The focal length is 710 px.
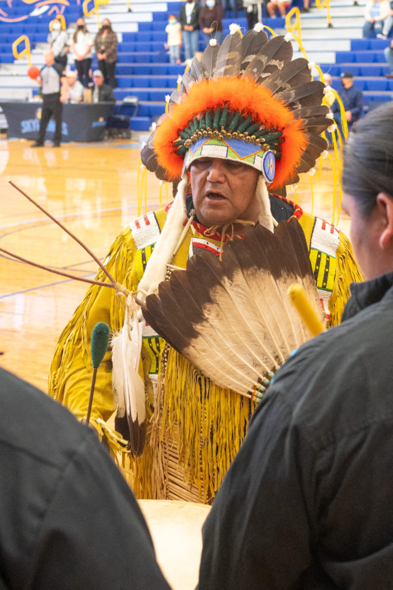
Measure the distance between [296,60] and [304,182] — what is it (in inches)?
326

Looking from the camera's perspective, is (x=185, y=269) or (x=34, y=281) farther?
(x=34, y=281)

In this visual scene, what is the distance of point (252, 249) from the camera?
5.90 ft

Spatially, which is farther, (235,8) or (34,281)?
(235,8)

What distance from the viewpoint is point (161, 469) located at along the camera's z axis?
193 cm

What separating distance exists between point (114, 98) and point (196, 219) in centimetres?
1304

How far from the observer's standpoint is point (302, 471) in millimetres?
834

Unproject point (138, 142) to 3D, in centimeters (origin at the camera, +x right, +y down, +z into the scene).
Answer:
(-114, -298, 1398)

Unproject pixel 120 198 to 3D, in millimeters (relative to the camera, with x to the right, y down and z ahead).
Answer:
(-847, -1080, 7973)

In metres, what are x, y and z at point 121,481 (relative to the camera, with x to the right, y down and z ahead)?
(-0.07, 0.17, 0.66)

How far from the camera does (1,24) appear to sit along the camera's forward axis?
63.2ft

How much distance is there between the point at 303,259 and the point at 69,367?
2.27 feet

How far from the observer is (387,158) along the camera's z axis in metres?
0.86

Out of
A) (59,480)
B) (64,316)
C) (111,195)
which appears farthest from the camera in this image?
(111,195)

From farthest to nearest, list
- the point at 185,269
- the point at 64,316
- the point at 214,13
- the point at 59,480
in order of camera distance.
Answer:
1. the point at 214,13
2. the point at 64,316
3. the point at 185,269
4. the point at 59,480

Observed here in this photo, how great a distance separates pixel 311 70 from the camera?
2.00 metres

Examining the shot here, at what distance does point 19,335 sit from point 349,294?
8.30 feet

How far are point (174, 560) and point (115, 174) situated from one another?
8.74 metres

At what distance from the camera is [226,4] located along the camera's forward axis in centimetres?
1472

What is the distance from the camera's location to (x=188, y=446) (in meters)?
1.87

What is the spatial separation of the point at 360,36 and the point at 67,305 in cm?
1204

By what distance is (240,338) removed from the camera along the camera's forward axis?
1.80m

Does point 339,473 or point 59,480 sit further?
point 339,473
